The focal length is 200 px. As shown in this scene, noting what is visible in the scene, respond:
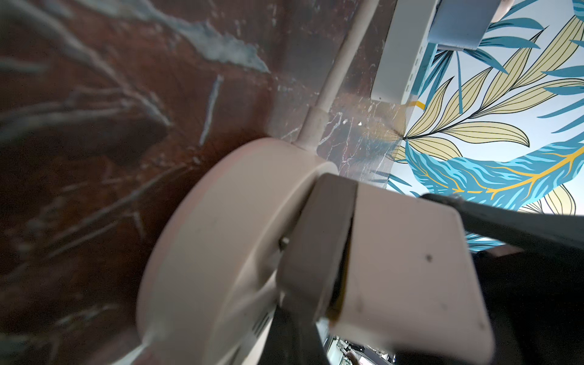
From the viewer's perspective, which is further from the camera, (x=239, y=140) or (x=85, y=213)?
(x=239, y=140)

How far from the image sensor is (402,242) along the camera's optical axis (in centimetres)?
5.5

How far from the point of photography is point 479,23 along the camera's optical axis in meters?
0.170

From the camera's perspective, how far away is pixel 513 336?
0.290 ft

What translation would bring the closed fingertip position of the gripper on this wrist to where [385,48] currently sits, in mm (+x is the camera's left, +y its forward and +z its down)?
(-89, 99, -169)

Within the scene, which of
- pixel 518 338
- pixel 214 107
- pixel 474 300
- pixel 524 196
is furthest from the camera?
pixel 524 196

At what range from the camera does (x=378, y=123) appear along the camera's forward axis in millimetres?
298

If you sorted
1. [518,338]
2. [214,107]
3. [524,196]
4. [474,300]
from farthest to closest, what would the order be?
[524,196] → [518,338] → [214,107] → [474,300]

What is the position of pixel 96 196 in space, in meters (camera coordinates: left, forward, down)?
(0.047, 0.049, 0.003)

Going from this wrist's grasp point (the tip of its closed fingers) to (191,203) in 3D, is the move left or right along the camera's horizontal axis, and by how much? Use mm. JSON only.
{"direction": "left", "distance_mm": 30}

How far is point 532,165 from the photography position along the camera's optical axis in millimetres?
626

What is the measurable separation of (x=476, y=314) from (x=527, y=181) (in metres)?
0.926

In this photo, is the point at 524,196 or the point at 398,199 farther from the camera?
the point at 524,196

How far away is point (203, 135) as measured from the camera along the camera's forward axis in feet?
0.222

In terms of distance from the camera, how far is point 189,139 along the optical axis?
0.211ft

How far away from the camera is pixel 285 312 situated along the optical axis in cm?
7.7

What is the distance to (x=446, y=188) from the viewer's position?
0.778m

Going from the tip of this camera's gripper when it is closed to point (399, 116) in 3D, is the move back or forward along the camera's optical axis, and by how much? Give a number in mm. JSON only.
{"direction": "forward", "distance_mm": 364}

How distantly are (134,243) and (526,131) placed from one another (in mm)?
951

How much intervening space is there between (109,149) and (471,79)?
915 mm

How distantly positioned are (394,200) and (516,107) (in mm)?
872

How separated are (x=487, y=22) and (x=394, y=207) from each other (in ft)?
0.693

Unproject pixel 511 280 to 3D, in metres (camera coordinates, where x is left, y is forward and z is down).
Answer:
(-0.095, 0.088, 0.040)

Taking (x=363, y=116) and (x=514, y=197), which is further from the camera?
(x=514, y=197)

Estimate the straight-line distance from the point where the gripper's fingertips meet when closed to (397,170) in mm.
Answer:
895

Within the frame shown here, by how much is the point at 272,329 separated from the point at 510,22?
0.930 meters

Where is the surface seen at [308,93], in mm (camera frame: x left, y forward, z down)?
(-9, 111, -45)
